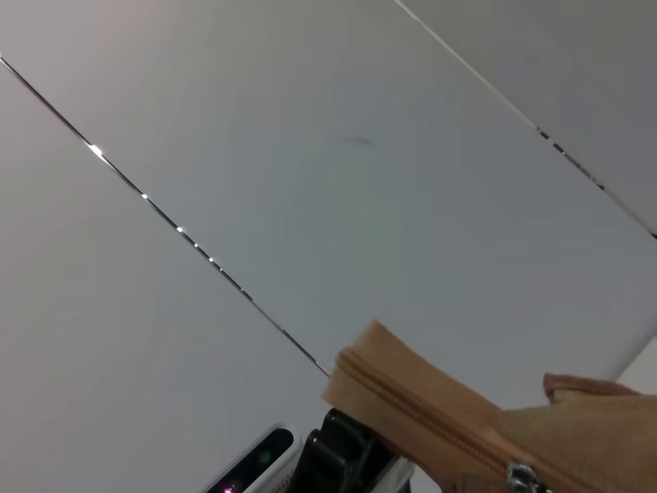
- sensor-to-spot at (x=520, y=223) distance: 76 centimetres
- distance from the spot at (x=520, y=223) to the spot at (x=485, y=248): 5 centimetres
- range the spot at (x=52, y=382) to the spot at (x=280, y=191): 34 centimetres
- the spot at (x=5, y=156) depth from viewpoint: 74 centimetres
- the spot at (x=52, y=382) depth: 71 centimetres
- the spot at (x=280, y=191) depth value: 75 centimetres
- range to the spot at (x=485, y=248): 75 centimetres
